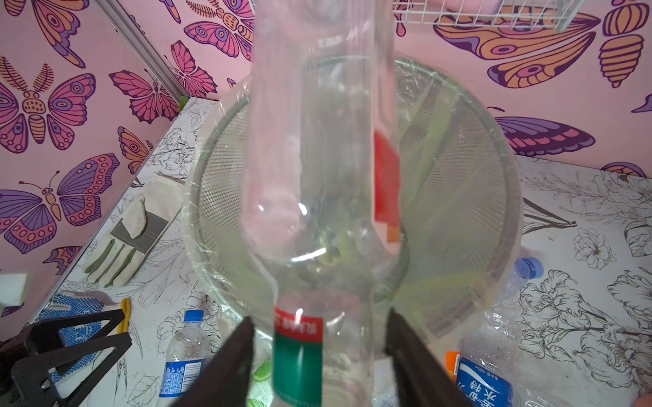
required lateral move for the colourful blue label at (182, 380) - Left.
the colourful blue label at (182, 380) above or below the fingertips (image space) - Below.
